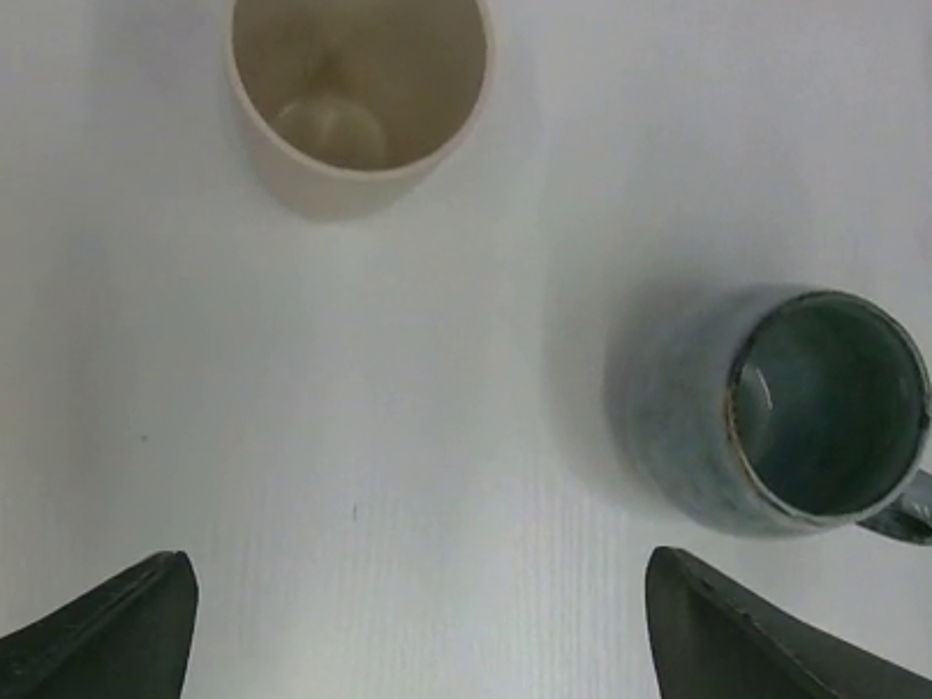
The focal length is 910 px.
Once the picture is given a quarter turn to the left, is the beige tumbler positioned higher or lower than the breakable grey mug? lower
Would you agree or disagree that, from the camera's view, the breakable grey mug is not on the gripper's left? agree
